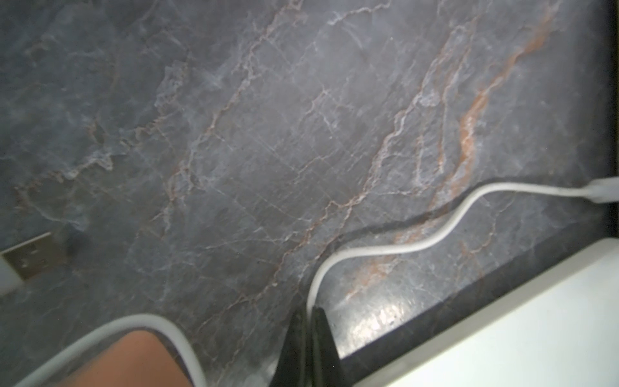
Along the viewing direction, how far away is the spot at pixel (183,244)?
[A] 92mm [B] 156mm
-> A
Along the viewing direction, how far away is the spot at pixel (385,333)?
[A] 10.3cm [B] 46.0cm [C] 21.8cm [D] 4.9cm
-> A
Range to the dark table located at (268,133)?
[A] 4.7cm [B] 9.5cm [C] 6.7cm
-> B
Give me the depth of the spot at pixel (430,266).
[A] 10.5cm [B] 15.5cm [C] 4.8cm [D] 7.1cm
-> A
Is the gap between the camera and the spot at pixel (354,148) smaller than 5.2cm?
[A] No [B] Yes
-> A
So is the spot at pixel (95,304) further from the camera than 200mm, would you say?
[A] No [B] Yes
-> A
